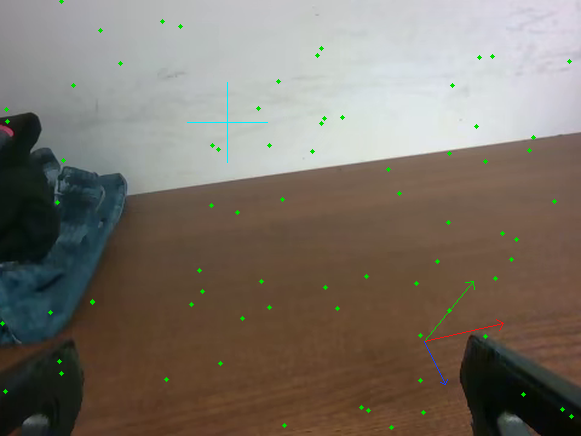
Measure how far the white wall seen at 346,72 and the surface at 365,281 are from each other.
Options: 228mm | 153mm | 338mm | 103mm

338mm

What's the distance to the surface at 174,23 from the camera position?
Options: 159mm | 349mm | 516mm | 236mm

516mm

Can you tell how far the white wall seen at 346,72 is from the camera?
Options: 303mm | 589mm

589mm

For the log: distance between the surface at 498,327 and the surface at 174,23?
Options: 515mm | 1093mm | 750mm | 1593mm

515mm

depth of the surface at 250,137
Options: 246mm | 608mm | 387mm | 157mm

608mm

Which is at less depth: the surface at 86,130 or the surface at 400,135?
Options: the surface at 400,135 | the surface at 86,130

the surface at 86,130

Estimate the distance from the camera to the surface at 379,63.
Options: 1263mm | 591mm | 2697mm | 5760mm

591mm

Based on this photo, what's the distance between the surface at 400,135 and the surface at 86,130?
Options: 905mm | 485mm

485mm

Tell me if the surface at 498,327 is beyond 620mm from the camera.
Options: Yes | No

No

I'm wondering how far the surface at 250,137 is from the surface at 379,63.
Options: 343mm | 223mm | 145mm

223mm

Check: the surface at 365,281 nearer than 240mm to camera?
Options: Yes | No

No

